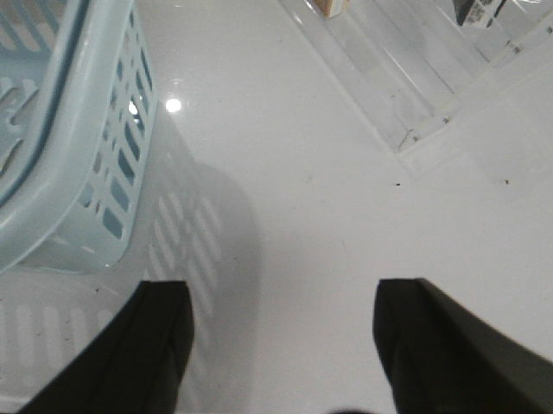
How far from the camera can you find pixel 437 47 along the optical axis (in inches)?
15.44

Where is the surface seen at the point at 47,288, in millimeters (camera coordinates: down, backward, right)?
(67, -312, -164)

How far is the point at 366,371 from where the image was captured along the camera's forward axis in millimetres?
298

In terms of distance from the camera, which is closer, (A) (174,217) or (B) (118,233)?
(B) (118,233)

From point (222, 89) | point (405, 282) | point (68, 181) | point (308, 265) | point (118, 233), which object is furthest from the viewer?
point (222, 89)

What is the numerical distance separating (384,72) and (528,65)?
131 millimetres

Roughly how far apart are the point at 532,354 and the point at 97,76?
15.8 cm

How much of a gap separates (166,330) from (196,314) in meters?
0.23

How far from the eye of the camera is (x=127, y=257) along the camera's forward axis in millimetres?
321

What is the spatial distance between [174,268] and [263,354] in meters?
0.09

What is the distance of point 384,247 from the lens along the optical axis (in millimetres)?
328

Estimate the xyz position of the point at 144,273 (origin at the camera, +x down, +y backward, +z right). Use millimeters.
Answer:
(57, -317, -96)

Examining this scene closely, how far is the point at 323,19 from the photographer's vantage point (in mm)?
400

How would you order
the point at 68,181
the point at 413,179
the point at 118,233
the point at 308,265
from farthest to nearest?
the point at 413,179 > the point at 308,265 > the point at 118,233 > the point at 68,181

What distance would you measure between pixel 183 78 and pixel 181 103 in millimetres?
25

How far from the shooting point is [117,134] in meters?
0.25

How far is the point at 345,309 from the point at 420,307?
8.68 inches

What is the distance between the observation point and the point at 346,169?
34.9 cm

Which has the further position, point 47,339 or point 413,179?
point 413,179

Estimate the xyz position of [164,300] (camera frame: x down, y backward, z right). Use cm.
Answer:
(2.5, -10.4, -2.6)

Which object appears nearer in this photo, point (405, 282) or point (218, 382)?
point (405, 282)

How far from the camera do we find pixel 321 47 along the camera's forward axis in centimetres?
39.0

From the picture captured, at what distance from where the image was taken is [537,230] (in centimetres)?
33.5
